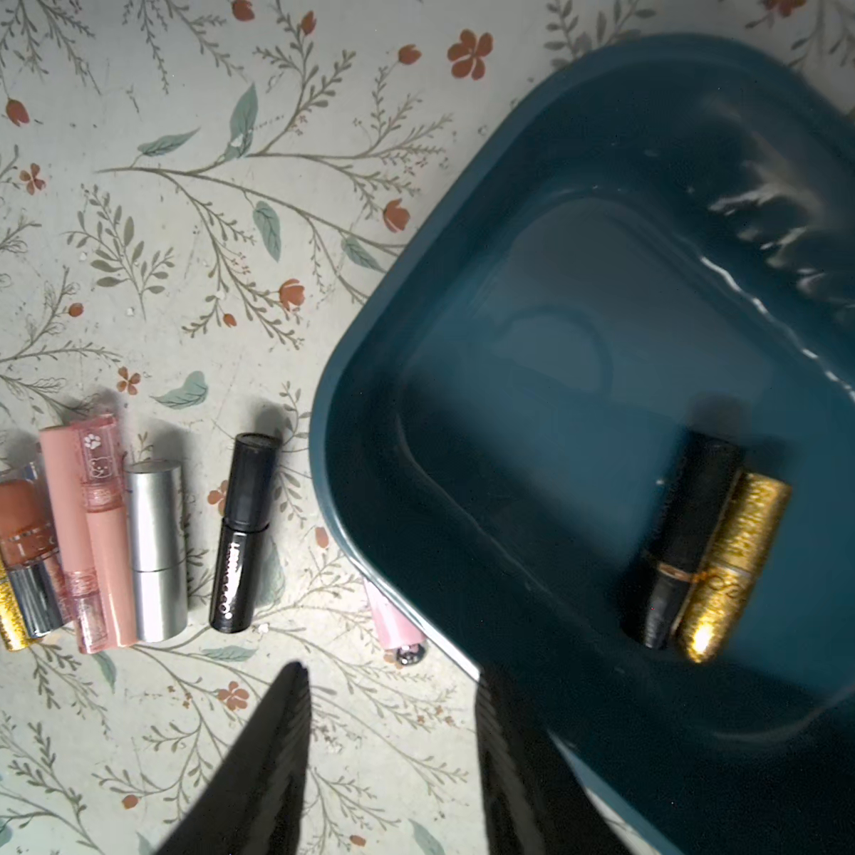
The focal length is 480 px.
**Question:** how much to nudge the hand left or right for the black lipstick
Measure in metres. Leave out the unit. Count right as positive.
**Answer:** -0.069

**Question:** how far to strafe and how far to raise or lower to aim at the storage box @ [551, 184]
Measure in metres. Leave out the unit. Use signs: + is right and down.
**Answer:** (0.053, -0.081)

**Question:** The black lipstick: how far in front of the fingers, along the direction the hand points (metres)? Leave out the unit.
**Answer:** 0.101

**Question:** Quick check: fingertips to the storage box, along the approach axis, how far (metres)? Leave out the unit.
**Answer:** 0.131

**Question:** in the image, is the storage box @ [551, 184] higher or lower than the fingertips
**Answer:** higher

